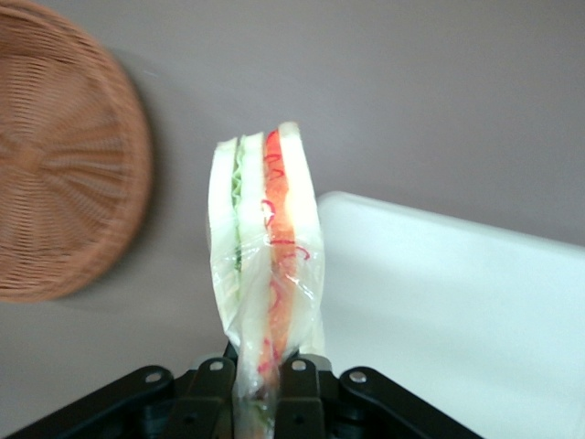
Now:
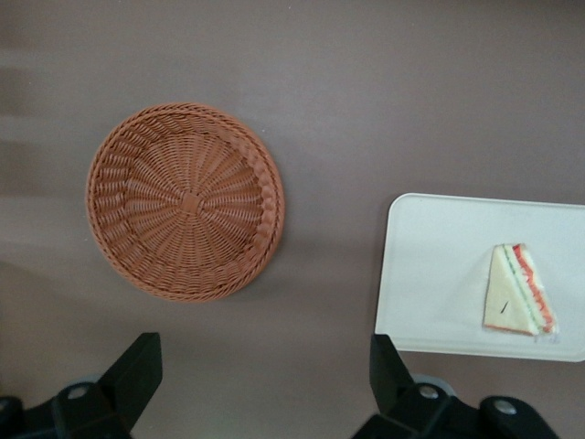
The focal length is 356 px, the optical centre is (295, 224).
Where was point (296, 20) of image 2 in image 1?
out of view
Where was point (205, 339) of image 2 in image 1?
[31, 356]
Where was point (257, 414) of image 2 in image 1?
out of view
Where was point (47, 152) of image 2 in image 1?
out of view
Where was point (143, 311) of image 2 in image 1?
out of view
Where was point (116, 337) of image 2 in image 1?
out of view
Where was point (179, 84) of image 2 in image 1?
out of view
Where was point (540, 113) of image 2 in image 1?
[544, 110]
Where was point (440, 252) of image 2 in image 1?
[376, 287]
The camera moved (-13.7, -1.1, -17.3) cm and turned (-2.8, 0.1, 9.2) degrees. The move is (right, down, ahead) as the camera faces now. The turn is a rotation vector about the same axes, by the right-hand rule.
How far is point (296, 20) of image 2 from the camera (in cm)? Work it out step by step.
Same point in image 1: out of view, so can't triangulate
Depth ~ 52.5 cm
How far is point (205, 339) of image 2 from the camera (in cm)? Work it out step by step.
Same point in image 1: (31, 356)
Lens distortion: small
With the camera's turn undone = (31, 356) rotated by (2.8, -0.1, -9.2) degrees = (58, 376)
Parallax in x = 58 - 205 = -147 px
Pixels from centre = 58 - 295 = -237 px
Depth = (focal length * move right - pixels from centre * move ahead) / parallax = (356 * (-13.7) - (-237) * (-17.3)) / (-147) = (-4877.2 - 4100.1) / (-147) = -8977.3 / (-147) = 61.1 cm
